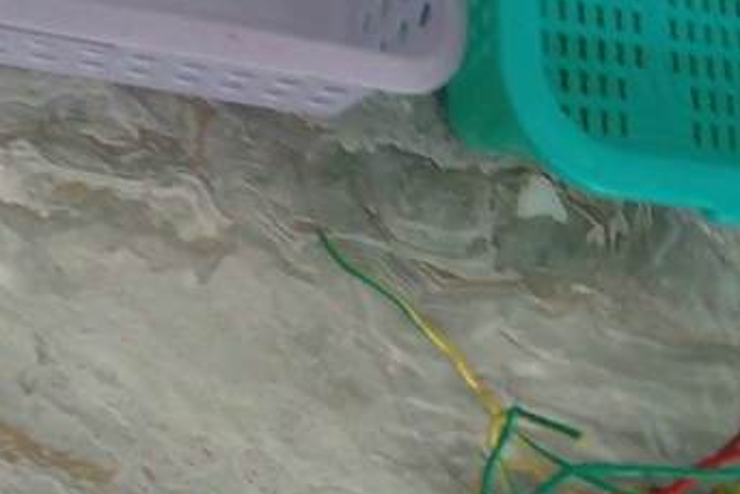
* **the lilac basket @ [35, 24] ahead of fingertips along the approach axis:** 12.9 cm.
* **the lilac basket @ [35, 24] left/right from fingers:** 6.7 cm left.
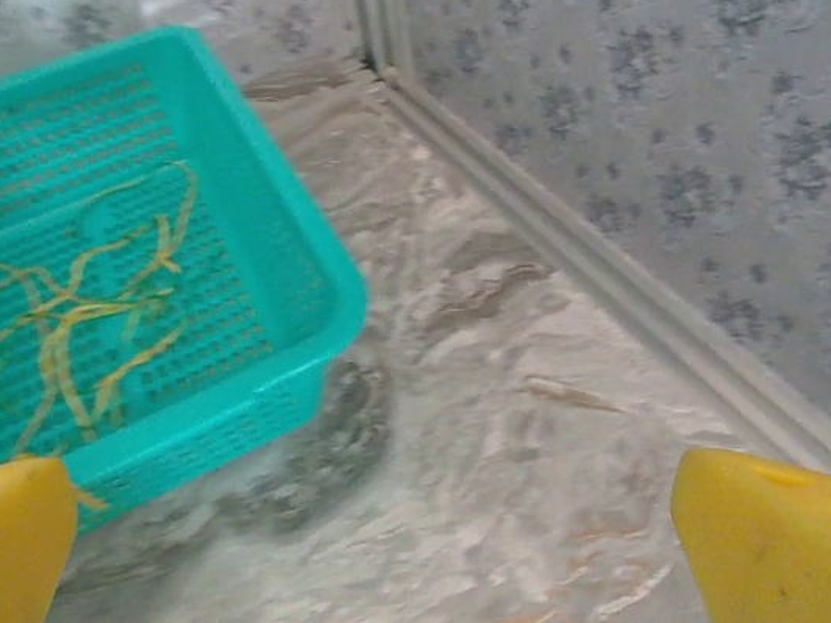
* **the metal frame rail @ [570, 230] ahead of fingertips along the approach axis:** 36.1 cm.
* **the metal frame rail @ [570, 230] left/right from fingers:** 15.6 cm right.
